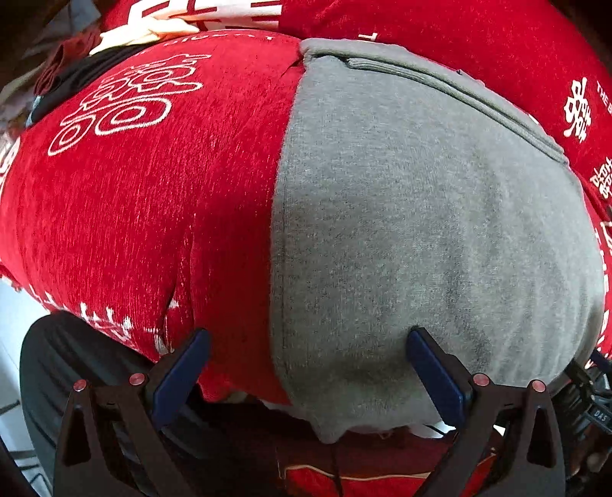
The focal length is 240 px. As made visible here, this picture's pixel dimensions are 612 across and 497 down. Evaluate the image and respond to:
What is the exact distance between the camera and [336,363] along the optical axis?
109 millimetres

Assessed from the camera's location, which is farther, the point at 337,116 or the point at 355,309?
the point at 337,116

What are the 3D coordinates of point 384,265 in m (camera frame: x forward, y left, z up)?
(0.115, -0.039, -0.002)

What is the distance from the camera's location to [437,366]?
0.260 feet

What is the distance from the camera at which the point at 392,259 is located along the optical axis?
116 mm

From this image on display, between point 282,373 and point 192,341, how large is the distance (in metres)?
0.047

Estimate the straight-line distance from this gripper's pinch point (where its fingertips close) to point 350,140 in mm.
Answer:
113

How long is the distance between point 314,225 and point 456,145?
13.1cm

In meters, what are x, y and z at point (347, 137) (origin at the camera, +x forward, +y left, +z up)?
(0.133, -0.026, 0.078)

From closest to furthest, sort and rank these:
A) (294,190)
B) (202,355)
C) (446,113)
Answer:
(202,355) < (294,190) < (446,113)

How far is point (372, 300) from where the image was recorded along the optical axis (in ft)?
0.368

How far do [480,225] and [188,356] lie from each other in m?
0.178

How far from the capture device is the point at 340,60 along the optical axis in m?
0.169

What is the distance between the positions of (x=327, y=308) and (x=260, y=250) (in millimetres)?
44

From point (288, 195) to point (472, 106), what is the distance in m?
0.223

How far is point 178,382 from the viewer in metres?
0.076

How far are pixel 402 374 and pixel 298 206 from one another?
104mm

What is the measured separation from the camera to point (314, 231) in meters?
0.118

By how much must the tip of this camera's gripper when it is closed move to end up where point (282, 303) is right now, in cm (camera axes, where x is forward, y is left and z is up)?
(-1.7, 1.1, 1.5)

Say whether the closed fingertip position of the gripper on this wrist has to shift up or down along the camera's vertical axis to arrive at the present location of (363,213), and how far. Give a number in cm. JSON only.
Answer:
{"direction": "up", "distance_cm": 6.0}

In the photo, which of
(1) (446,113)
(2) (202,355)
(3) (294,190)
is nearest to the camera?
(2) (202,355)

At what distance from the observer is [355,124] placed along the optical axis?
137mm

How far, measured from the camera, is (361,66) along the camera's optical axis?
160 mm

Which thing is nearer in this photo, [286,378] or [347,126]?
[286,378]

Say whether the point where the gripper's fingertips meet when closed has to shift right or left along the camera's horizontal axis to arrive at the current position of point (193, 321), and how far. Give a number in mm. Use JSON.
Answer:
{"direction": "left", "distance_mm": 57}

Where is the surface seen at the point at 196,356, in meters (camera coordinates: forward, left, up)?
(0.094, 0.050, -0.042)

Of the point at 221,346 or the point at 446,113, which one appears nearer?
the point at 221,346
